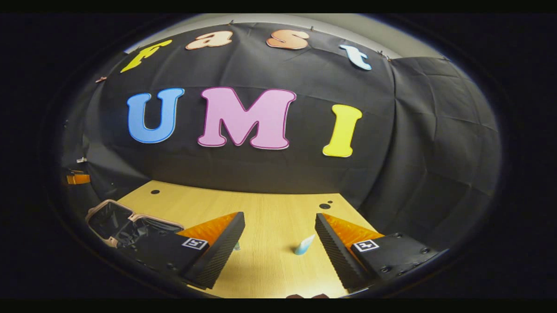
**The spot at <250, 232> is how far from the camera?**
16.7 inches

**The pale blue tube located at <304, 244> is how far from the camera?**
12.0 inches

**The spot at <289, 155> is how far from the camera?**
24.1 inches

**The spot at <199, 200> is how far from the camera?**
22.3 inches

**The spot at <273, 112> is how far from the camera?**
20.8 inches

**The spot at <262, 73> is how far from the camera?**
18.2 inches

